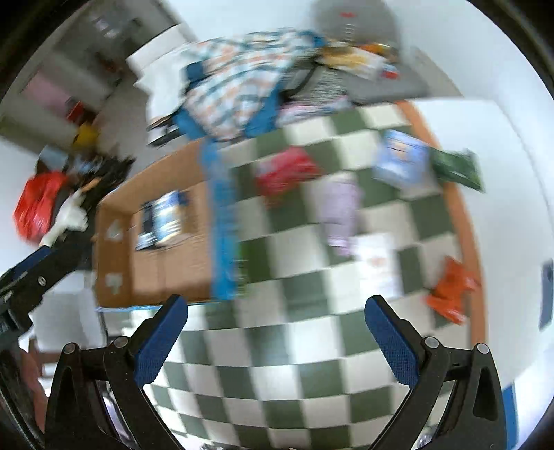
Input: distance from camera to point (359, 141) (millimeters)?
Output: The depth is 341 mm.
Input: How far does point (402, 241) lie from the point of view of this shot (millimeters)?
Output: Roughly 293 mm.
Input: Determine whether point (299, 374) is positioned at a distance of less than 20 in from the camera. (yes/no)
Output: yes
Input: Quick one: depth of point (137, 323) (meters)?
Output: Somewhere near 0.410 m.
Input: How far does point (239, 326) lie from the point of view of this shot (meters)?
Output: Its depth is about 0.342 m.
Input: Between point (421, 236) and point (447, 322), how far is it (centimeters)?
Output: They're about 15.4 cm apart.
